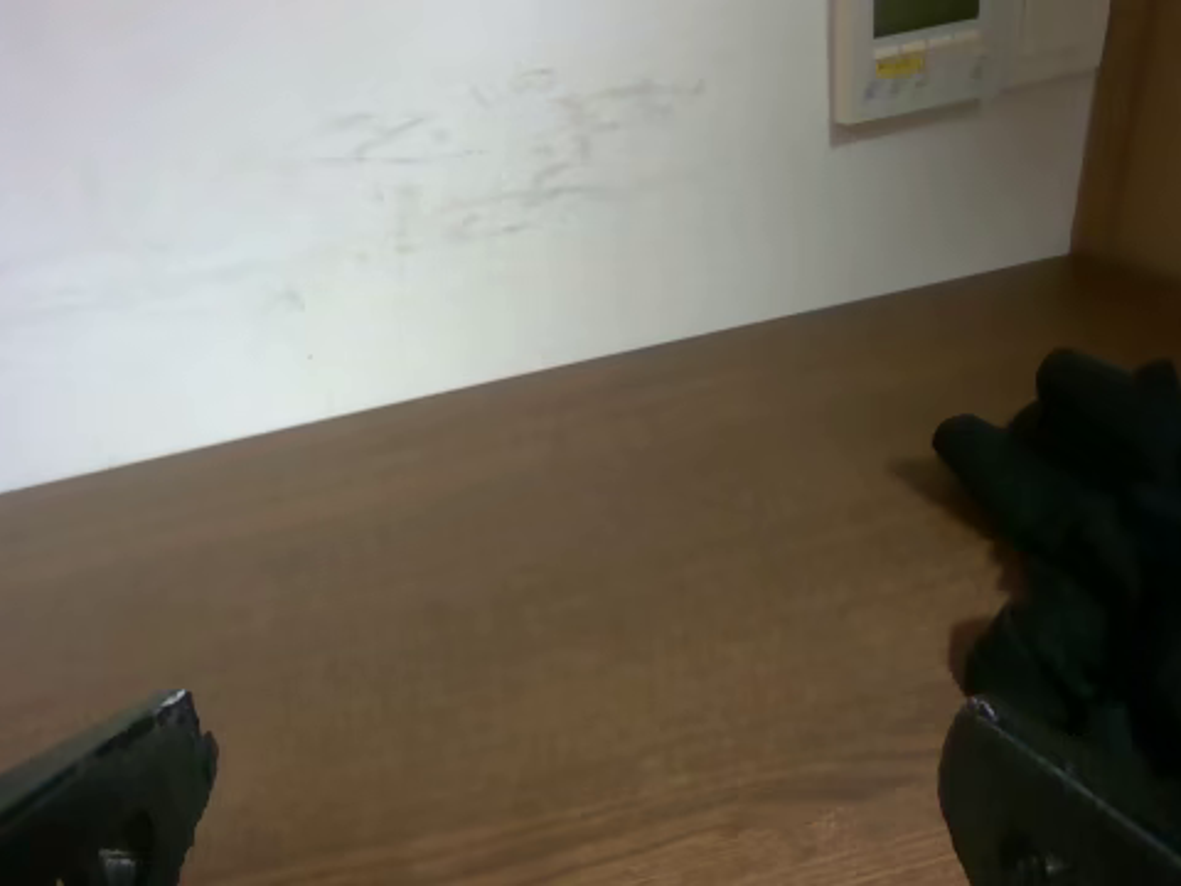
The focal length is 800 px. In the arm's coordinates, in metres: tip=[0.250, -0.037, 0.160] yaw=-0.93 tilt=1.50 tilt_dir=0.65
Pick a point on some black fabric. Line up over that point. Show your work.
Black fabric: pixel (1179, 641)
Spot straight below the gripper: below the image
Offset right in the image ≈ 0.180 m
Offset up in the image ≈ 0.135 m
Image right, in the arm's axes = (cos(yaw), sin(yaw)) = (cos(-0.93), sin(-0.93)) = (0.598, -0.802)
Image up, in the arm's axes = (-sin(yaw), cos(yaw)) = (0.802, 0.598)
Move = offset right × image right + offset up × image up = 0.180 × (0.598, -0.802) + 0.135 × (0.802, 0.598) = (0.216, -0.064) m
Goal = tip + move = (0.250, -0.037) + (0.216, -0.064) = (0.466, -0.101) m
Length of the move = √(0.216² + (-0.064)²) = 0.225 m
Lined up before the move (within 0.02 m)? 0.225 ≥ 0.02, so no
